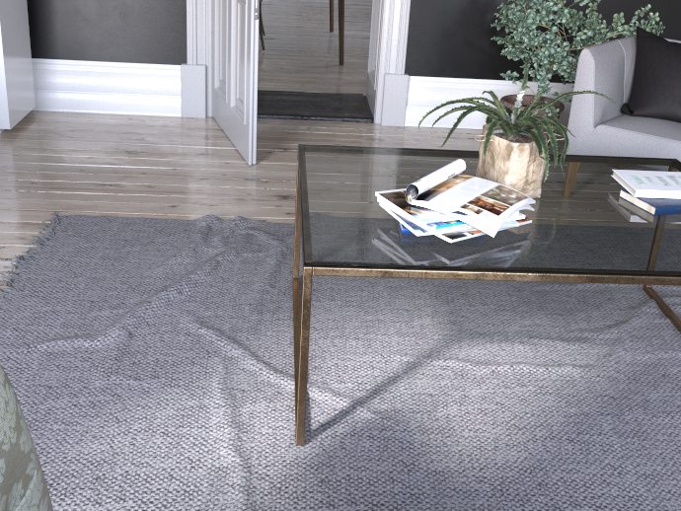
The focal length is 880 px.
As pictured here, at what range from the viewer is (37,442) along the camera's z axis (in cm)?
240

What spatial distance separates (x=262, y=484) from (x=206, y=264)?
136cm

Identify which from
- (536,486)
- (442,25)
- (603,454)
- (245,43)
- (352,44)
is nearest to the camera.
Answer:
(536,486)

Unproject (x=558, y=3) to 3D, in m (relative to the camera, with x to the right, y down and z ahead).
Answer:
(1.26, -1.46, 5.04)

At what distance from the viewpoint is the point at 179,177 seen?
15.0 ft

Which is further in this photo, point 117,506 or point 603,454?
point 603,454

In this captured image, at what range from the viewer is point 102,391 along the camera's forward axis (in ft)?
8.69

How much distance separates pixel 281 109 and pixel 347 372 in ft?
11.2

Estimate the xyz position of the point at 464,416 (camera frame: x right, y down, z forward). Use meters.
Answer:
(0.37, 0.49, 2.63)

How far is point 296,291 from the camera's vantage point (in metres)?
3.30

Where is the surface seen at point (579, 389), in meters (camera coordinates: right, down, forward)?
(0.77, 0.43, 2.81)

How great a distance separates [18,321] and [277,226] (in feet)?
4.30

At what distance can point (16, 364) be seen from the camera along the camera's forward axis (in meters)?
2.76

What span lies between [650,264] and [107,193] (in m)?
2.77

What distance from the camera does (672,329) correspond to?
324 centimetres

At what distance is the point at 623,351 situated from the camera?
3044 millimetres

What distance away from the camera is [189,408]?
2587 millimetres

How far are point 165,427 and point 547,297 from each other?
165 cm

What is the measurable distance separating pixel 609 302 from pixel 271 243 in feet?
4.64

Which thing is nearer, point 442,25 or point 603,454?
point 603,454

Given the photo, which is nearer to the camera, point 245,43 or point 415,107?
point 245,43

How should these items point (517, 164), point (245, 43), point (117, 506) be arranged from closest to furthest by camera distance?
point (117, 506)
point (517, 164)
point (245, 43)

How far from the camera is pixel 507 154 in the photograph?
270 centimetres
